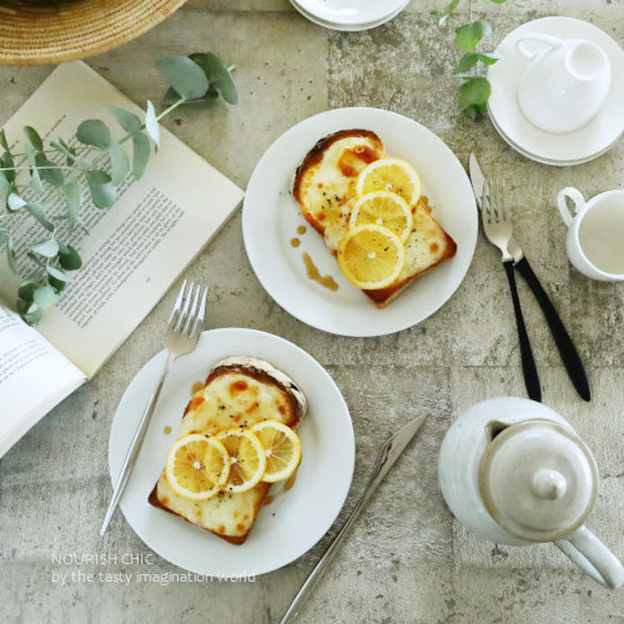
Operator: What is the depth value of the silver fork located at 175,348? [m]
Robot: 0.819 m.
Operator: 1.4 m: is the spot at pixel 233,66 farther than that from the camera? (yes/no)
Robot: No.
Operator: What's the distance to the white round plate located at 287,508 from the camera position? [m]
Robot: 0.822 m.
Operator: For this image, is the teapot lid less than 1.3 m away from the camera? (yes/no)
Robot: Yes.
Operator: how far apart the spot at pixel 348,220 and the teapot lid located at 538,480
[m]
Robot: 0.255 m.
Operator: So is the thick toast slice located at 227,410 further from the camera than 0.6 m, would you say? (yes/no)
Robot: Yes.
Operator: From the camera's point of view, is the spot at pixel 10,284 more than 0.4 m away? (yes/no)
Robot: Yes.
